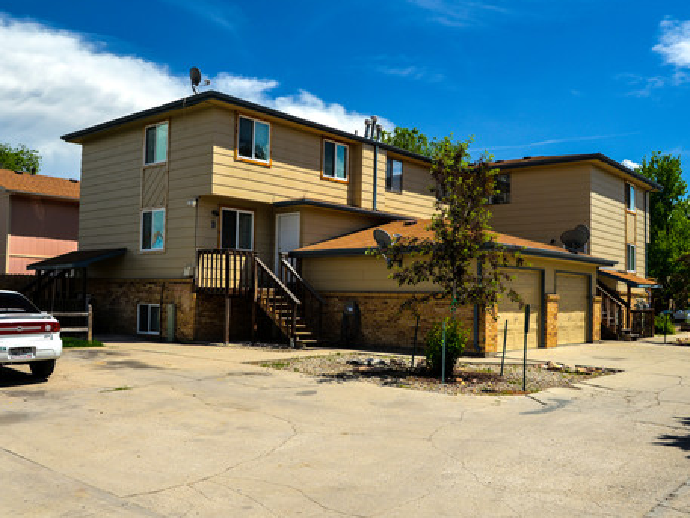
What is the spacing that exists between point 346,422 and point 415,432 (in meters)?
1.08

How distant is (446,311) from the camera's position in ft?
55.5

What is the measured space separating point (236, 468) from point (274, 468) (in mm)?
389

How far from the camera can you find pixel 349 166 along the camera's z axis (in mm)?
24025

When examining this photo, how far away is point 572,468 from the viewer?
6415mm

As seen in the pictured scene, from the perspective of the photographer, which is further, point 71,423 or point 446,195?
point 446,195

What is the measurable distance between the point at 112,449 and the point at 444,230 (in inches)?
315

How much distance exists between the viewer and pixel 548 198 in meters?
27.2

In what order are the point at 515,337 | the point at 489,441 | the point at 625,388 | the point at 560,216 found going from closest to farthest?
the point at 489,441
the point at 625,388
the point at 515,337
the point at 560,216

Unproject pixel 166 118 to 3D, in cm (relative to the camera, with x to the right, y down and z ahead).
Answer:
(-598, -472, 2115)

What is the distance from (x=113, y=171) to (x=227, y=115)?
250 inches

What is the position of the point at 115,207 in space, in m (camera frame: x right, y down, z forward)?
(-8.54, -1.91, 23.46)

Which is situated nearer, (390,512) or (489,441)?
(390,512)

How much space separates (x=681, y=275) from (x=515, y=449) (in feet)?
66.5

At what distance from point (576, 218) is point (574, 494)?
73.5ft

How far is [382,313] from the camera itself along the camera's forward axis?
60.9ft

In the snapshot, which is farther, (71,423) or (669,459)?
(71,423)

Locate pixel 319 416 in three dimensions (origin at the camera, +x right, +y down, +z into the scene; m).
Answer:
(-0.37, 2.28, 8.98)

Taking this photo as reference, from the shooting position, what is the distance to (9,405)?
371 inches

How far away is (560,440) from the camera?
7.65 meters

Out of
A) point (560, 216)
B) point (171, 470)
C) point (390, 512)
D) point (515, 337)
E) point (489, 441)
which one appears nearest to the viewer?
point (390, 512)

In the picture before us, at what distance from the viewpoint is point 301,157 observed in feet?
72.4

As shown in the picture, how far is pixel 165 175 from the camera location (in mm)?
21123
